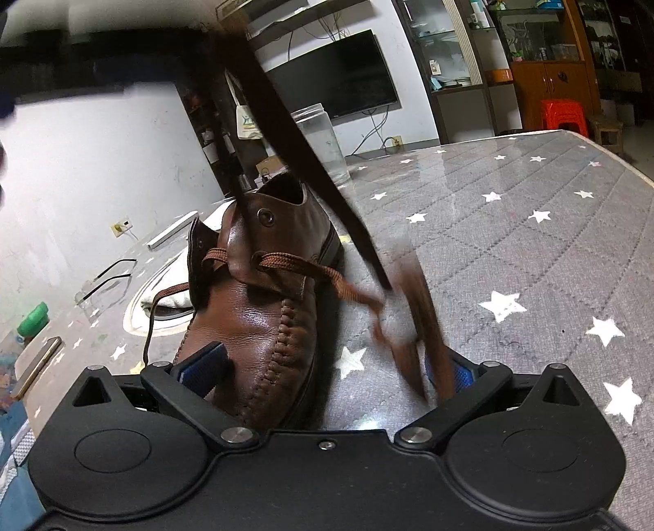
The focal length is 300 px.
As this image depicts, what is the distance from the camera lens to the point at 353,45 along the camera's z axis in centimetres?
182.0

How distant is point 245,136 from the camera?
239.7 cm

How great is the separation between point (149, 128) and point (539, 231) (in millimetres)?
2631

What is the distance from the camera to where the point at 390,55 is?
70.95 inches

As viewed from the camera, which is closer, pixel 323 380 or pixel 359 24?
pixel 323 380

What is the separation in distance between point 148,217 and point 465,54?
2.43 meters

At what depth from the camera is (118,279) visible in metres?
0.55

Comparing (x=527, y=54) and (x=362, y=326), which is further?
(x=527, y=54)

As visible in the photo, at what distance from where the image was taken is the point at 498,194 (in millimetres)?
286

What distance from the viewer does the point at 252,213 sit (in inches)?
6.86

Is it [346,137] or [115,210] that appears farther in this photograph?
[346,137]

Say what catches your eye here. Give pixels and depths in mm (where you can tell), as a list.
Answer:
- green cap [35, 319]
- brown lace [303, 268]
- grey star-patterned table cover [511, 229]: 226 mm
- phone [37, 368]
- brown leather shoe [254, 311]: 157 mm
- dark blurred strand [311, 163]

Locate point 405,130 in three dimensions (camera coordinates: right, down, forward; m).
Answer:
(0.604, -1.087, 2.128)

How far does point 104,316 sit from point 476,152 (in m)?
0.66

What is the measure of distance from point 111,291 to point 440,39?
209.9 cm

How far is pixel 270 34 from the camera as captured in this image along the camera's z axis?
1.83 metres

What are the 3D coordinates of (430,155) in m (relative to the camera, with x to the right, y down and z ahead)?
(0.178, -0.200, 0.481)

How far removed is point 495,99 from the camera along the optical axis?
1.67m
